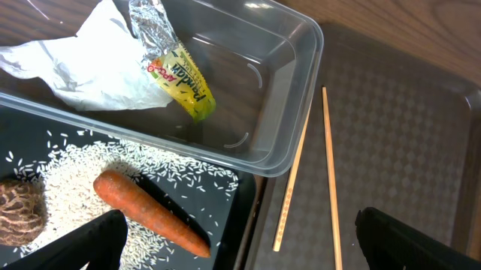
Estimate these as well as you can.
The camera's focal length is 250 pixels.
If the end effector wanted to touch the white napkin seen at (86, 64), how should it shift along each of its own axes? 14.9 centimetres left, 3.2 centimetres up, 16.7 centimetres forward
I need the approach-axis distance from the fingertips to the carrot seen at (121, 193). Around 10.3 centimetres
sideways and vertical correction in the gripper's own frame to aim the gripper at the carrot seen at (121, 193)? 10.9 centimetres left, 7.2 centimetres down
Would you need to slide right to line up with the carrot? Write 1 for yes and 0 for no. 0
